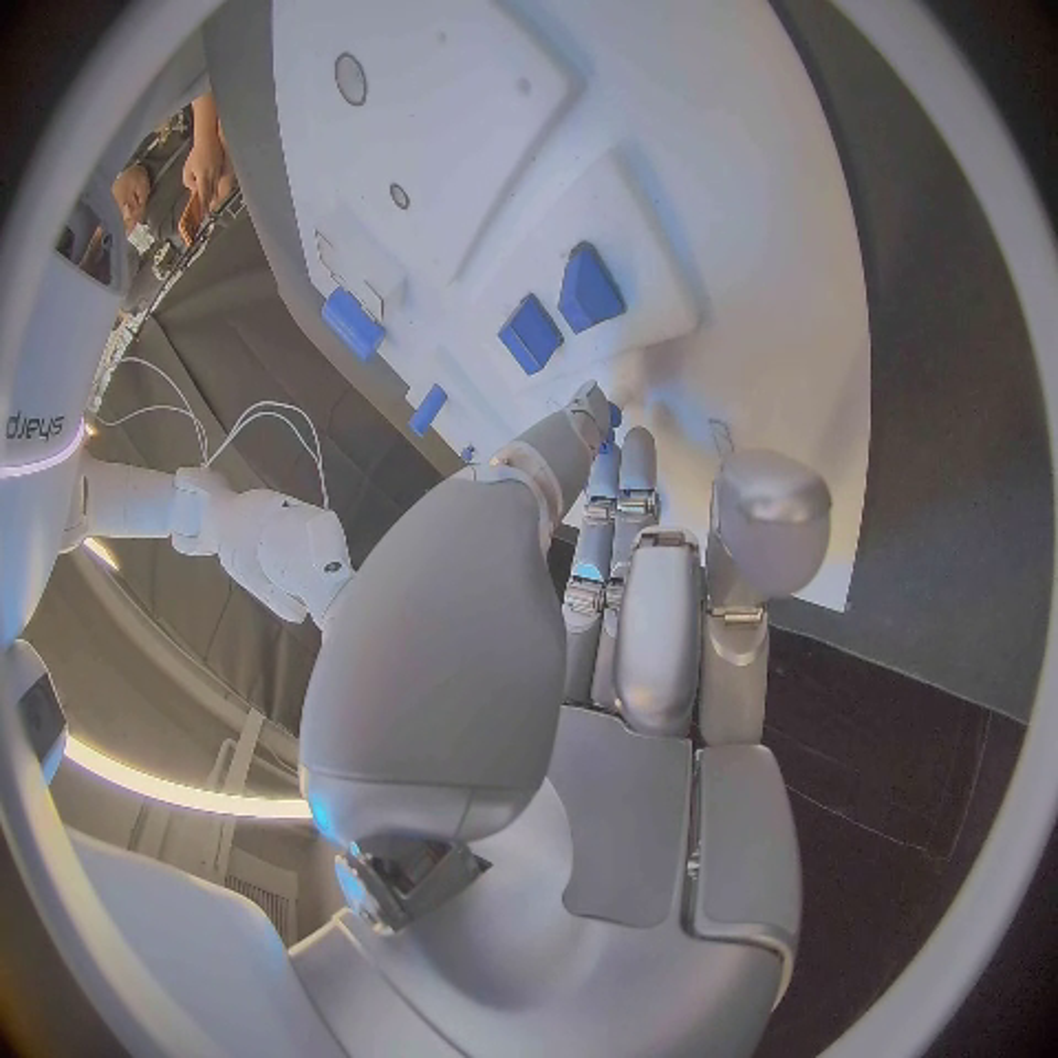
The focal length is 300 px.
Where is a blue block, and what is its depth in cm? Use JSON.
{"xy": [589, 296], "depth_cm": 8.4}
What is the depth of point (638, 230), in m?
0.069
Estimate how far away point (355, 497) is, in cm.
128.6
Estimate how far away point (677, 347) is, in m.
0.096
